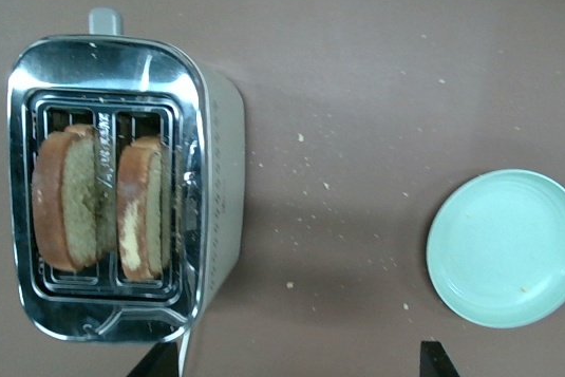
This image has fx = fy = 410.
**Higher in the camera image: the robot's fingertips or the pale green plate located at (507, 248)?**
The pale green plate located at (507, 248)

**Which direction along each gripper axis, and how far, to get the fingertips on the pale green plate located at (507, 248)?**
237 mm to the right, 35 mm down, 348 mm forward

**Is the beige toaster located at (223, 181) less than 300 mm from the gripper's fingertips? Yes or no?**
Yes

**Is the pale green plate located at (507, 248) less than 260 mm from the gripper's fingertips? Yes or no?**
No

